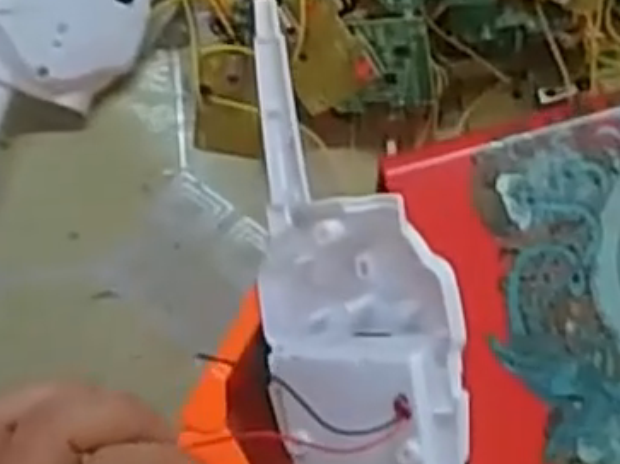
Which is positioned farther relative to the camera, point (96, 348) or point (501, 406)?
point (96, 348)

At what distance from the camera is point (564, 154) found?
312mm

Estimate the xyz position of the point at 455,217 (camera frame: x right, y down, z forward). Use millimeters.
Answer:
(43, -4, 309)

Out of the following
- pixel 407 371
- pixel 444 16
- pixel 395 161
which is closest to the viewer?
pixel 407 371

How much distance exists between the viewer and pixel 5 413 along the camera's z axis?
11.42 inches

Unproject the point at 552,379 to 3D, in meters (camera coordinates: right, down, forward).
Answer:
(0.070, 0.043, 0.303)

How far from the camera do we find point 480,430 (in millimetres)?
302

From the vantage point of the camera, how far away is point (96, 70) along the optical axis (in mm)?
397

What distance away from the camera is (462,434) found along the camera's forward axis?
293 mm

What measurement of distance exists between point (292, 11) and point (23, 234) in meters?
0.141

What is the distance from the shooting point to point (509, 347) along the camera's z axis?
1.000 feet

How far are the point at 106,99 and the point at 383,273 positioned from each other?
0.157 metres

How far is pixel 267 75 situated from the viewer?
0.986 feet

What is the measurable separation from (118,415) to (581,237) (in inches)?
5.68

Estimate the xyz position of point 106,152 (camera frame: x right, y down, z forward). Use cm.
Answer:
(-8.1, -3.2, 41.1)

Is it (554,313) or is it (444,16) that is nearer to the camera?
(554,313)

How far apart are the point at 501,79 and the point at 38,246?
0.629ft

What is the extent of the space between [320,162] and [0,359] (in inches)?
5.81

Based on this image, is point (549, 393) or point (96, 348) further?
point (96, 348)

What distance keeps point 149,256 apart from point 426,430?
15.5 cm

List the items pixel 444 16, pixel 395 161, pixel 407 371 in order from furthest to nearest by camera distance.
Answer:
1. pixel 444 16
2. pixel 395 161
3. pixel 407 371

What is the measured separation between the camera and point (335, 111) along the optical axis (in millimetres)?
398

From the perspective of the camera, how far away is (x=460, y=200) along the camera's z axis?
0.310 meters
